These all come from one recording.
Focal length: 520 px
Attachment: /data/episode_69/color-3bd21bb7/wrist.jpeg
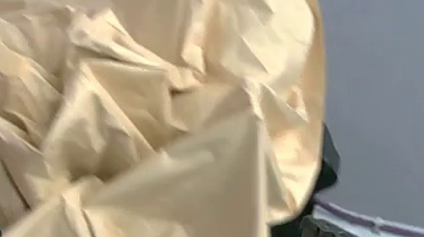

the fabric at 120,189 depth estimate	10.6 in.
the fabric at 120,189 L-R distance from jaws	Left: 0.7 in.
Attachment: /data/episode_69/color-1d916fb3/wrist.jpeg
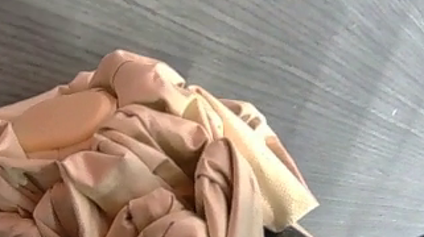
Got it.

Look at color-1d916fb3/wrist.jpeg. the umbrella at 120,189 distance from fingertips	2.0 in.
